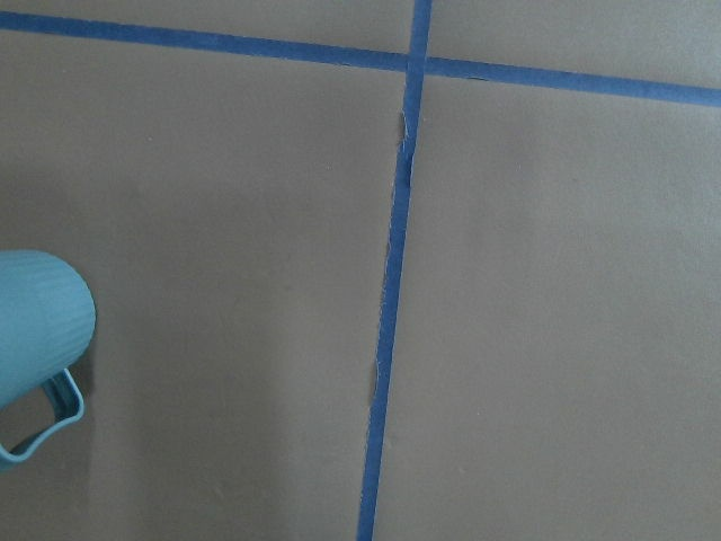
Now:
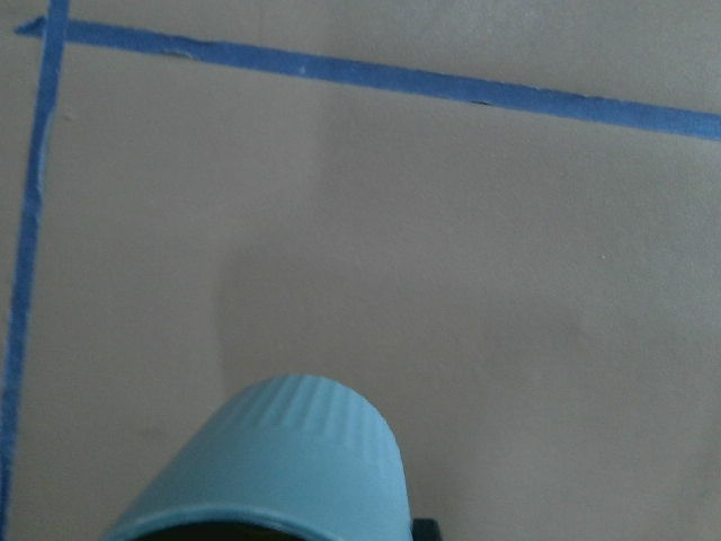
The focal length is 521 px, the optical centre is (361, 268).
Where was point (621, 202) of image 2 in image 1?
[157, 98]
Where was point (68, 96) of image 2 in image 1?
out of view
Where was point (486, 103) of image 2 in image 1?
[55, 29]
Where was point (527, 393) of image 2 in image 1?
[108, 241]
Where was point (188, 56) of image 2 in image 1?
out of view
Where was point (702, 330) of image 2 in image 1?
[223, 187]
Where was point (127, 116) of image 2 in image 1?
out of view
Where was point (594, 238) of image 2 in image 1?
[142, 125]
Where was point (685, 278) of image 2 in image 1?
[208, 151]
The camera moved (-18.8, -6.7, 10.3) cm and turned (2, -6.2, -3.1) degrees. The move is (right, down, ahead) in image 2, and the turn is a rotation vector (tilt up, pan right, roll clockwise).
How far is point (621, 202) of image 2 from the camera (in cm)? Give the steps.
In image 1: (157, 98)
Lens distortion: small
Without the rotation = (157, 98) rotated by (-2, 6.2, 3.1) degrees = (230, 115)
Disparity in x = 230 − 621 = -391 px
Pixels from centre = 230 − 361 = -131 px
Depth = (focal length × move right − pixels from centre × move ahead) ÷ disparity = (521 × (-18.8) − (-131) × 10.3) ÷ (-391) = (-9794.8 − (-1349.3)) ÷ (-391) = -8445.5 ÷ (-391) = 21.6 cm
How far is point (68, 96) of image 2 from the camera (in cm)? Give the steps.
In image 1: out of view, so can't triangulate
Depth ≈ 23.3 cm
